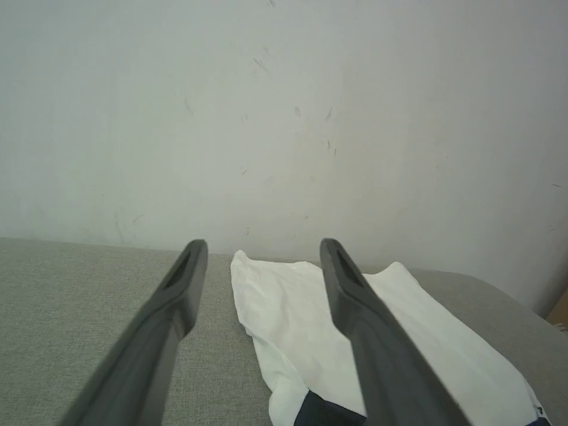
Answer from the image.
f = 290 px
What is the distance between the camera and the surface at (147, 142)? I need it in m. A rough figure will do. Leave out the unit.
0.53
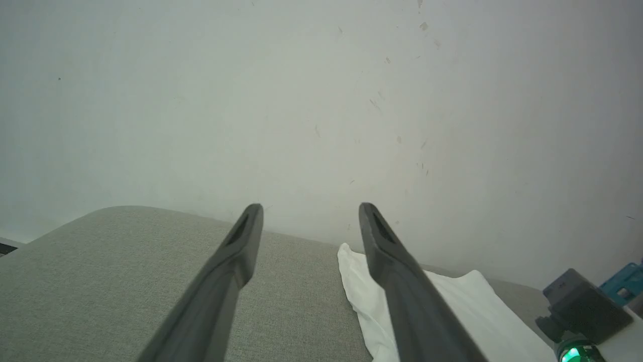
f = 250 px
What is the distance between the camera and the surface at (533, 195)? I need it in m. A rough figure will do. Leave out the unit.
0.65
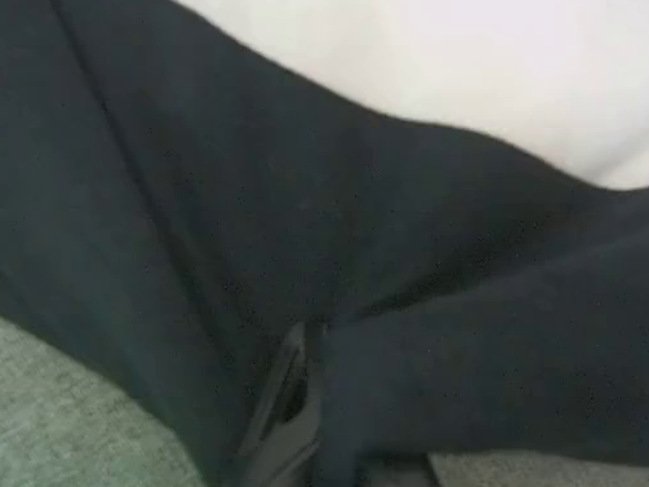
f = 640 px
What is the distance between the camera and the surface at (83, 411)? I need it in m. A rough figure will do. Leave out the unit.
0.10
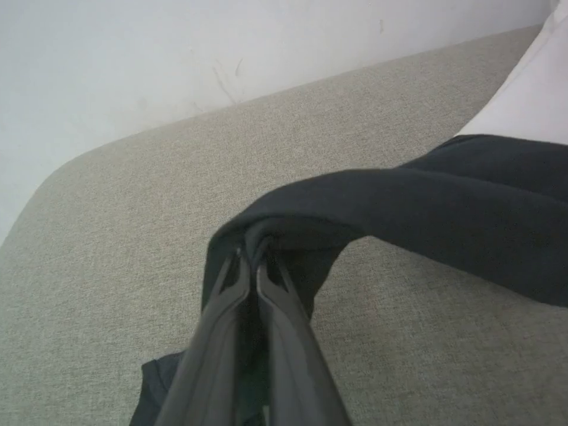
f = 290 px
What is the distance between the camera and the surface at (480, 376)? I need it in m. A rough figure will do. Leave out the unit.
0.14
